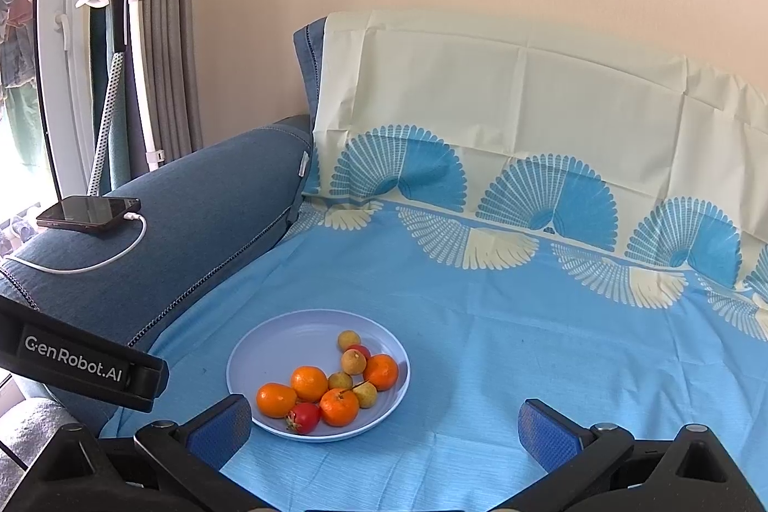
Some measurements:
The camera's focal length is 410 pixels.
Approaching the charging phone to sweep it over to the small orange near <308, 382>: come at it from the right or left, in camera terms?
left
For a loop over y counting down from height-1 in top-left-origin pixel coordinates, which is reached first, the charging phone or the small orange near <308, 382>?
the small orange
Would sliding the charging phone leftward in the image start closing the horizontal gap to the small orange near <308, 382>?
no
